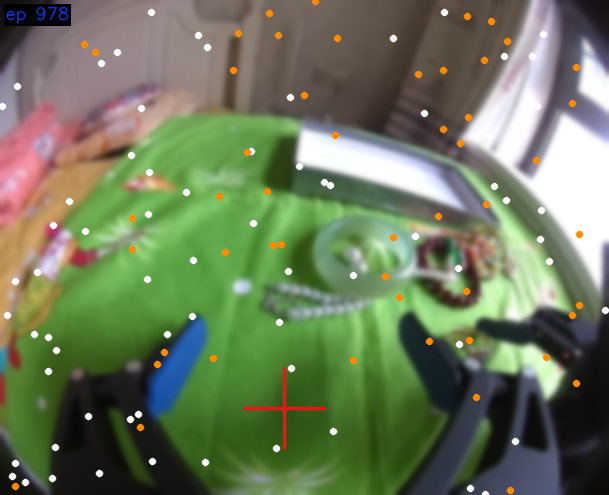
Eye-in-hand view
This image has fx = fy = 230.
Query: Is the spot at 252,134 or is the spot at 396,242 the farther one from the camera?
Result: The spot at 252,134, by depth.
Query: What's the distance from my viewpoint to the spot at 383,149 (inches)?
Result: Estimated at 13.8 inches.
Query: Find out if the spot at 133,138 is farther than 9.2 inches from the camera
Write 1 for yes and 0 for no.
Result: 1
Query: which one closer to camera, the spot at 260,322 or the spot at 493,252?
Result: The spot at 260,322 is closest.
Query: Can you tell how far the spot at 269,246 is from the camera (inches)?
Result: Somewhere near 7.1 inches.
